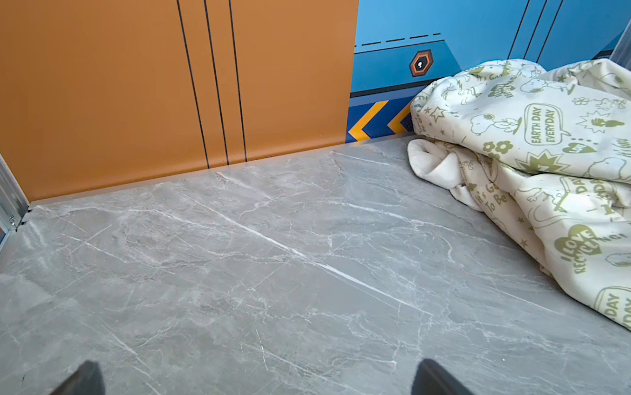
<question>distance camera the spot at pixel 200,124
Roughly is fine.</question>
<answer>I'd estimate 0.53 m.</answer>
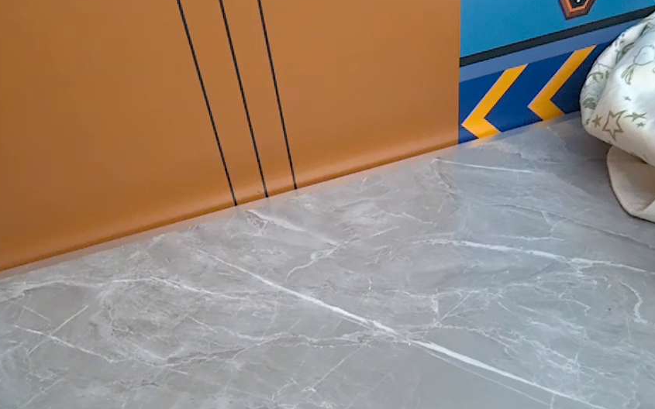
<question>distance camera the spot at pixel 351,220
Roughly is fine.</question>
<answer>I'd estimate 0.52 m.</answer>
